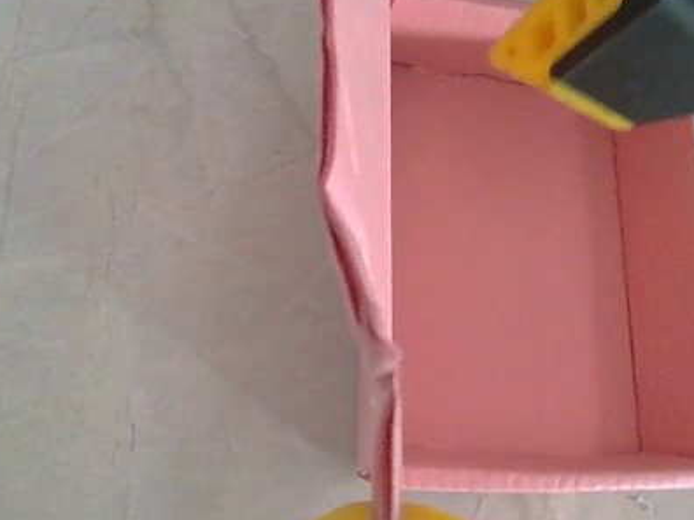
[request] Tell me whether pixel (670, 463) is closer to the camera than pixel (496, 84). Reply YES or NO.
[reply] YES
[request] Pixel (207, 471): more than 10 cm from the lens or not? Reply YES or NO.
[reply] YES
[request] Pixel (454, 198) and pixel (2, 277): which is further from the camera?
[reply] Pixel (454, 198) is farther.
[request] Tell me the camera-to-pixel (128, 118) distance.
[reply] 23.0 cm from the camera.
